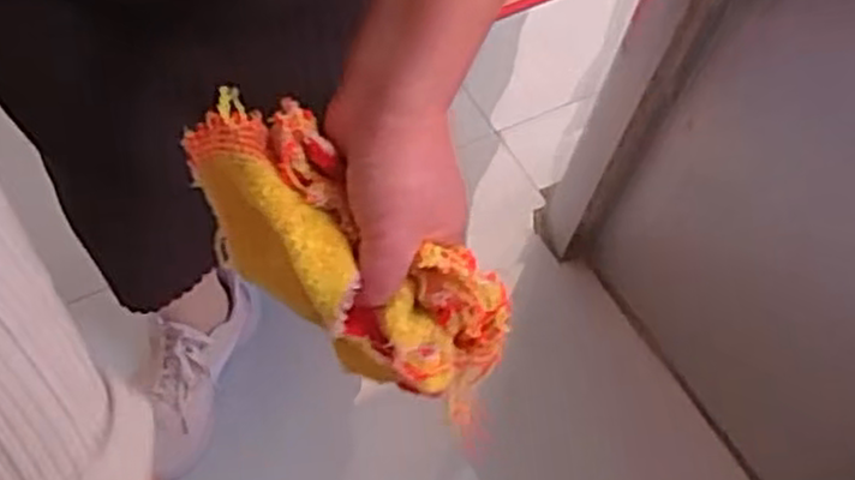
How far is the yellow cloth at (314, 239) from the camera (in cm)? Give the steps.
Edges: (194, 125), (484, 378)
True size ≈ 19.6 cm
Apparent size = √((484 − 194)² + (378 − 125)²) = 385 px
Focal length ≈ 880 px
Depth = focal length × true size ÷ apparent size = 880 × 19.6 ÷ 385 = 44.8 cm
